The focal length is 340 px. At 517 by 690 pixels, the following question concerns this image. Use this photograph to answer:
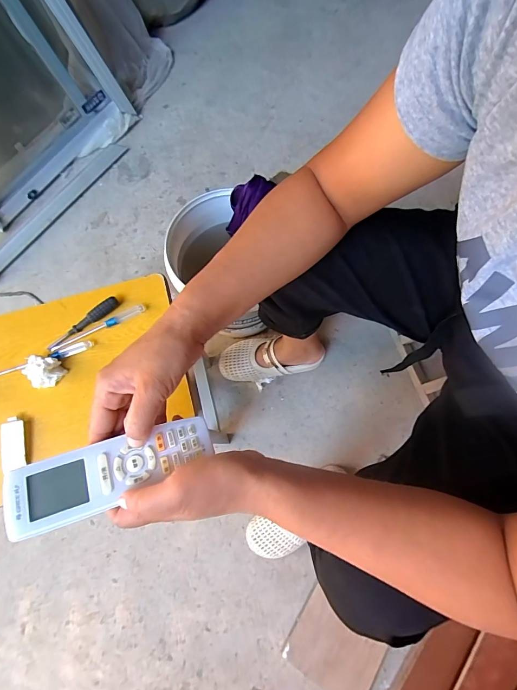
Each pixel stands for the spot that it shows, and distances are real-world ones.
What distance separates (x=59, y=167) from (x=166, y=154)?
31.6cm

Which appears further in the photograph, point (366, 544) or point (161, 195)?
point (161, 195)

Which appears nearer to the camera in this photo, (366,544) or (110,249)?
(366,544)

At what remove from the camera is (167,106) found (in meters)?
1.085

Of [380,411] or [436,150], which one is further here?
[380,411]

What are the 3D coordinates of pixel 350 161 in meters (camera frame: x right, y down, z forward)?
(0.081, -0.162, 0.295)

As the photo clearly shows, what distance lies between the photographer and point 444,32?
0.184m

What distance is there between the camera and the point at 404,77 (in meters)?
0.221

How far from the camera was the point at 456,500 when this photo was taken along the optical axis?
29.5 cm

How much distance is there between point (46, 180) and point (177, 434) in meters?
1.049

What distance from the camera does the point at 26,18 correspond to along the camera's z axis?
82.1cm

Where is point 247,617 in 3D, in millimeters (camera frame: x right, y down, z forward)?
(-22, 557, 717)

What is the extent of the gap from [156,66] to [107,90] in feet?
0.690

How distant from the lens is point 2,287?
3.020 ft

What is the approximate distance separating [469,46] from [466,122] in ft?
0.155

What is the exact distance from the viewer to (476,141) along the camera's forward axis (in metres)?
0.207

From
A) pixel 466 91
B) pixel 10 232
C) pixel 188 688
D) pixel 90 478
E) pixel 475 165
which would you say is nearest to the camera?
pixel 466 91

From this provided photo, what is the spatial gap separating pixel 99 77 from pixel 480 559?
1.380 metres

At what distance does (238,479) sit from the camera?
25.0cm

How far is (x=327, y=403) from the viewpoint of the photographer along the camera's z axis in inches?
32.87

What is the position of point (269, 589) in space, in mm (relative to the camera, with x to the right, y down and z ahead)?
(23, 509, 730)

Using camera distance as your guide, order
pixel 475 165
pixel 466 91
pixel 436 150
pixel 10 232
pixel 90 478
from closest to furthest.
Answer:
pixel 466 91
pixel 475 165
pixel 436 150
pixel 90 478
pixel 10 232

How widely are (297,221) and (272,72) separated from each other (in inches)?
45.06
